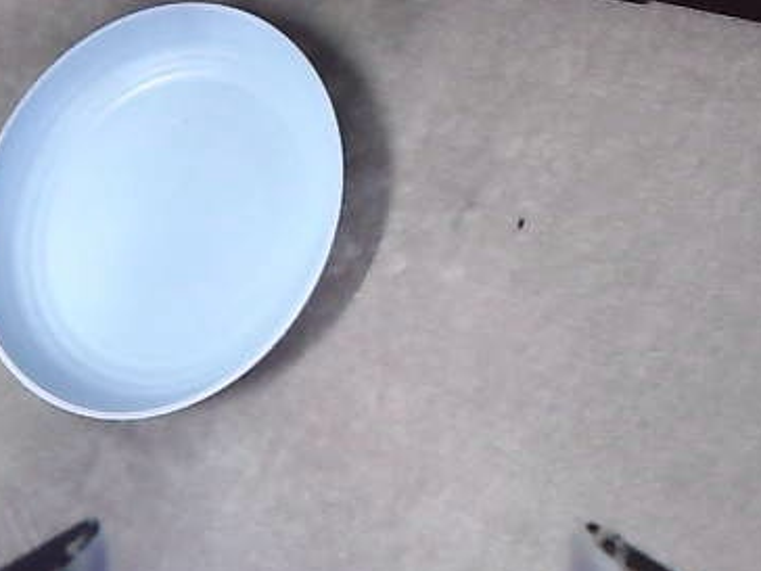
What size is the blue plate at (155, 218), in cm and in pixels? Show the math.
Real size ≈ 19.9 cm
Opposite edges: (35, 392), (276, 30)
Size in pixels = √((276 - 35)² + (392 - 30)²) = 435 px
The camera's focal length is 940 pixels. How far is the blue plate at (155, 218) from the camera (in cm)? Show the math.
Depth = focal length · real size / size in pixels = 940 · 19.9 / 435 = 43.0 cm
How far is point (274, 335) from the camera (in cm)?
39.7
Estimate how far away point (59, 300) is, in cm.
46.9
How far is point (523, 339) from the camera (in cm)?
38.0
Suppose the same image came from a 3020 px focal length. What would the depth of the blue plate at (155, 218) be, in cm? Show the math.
Depth = focal length · real size / size in pixels = 3020 · 19.9 / 435 = 138.2 cm
